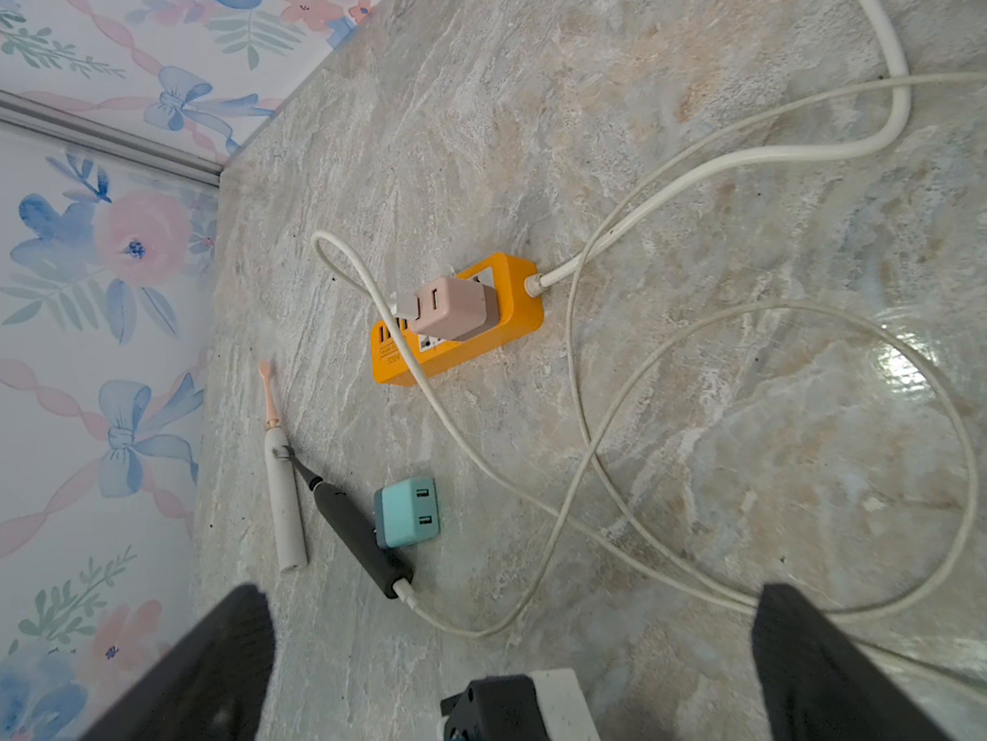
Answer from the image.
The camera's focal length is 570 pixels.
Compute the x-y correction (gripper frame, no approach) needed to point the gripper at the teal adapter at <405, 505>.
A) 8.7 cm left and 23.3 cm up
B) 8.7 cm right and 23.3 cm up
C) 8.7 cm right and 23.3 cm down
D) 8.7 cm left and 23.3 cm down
D

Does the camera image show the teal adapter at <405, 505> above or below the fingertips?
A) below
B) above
B

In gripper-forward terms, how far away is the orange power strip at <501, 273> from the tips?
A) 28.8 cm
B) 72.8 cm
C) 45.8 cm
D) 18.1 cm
A

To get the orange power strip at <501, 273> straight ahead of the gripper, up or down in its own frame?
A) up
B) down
B

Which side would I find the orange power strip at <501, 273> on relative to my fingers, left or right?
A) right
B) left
B

